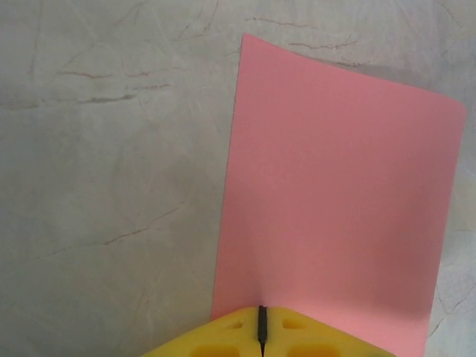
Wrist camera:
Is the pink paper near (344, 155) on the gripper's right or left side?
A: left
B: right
B
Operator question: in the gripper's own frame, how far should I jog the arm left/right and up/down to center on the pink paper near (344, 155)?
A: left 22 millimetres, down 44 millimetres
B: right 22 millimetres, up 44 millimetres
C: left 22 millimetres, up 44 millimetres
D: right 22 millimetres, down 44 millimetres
B
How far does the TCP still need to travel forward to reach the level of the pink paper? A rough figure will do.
16 millimetres
